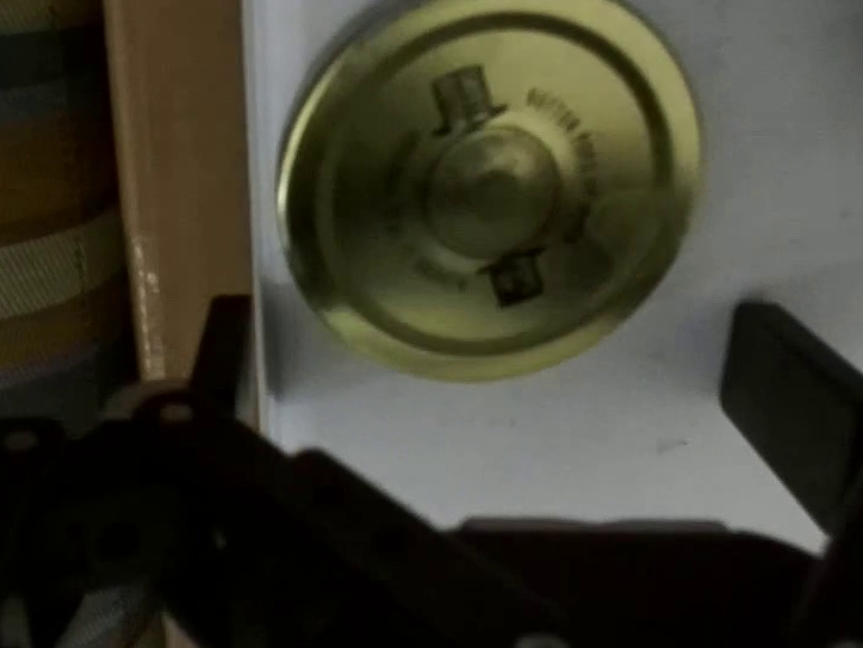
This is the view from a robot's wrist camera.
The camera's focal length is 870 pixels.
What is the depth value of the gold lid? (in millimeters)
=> 135
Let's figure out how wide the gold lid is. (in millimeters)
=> 67
